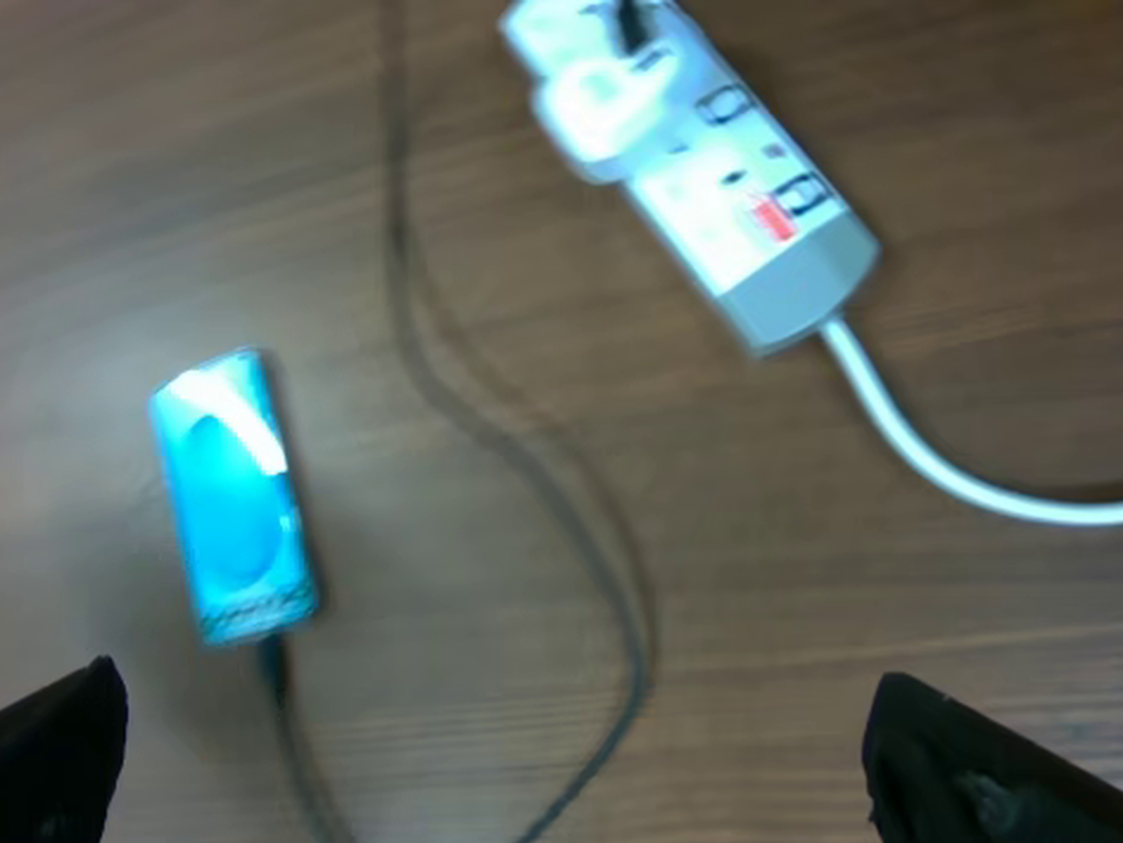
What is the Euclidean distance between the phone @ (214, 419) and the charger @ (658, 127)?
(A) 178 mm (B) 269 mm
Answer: (B) 269 mm
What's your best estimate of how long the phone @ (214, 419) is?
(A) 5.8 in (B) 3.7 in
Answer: (A) 5.8 in
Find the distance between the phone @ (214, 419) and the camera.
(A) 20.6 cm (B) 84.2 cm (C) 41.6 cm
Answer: (C) 41.6 cm
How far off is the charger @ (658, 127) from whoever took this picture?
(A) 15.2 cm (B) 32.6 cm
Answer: (B) 32.6 cm
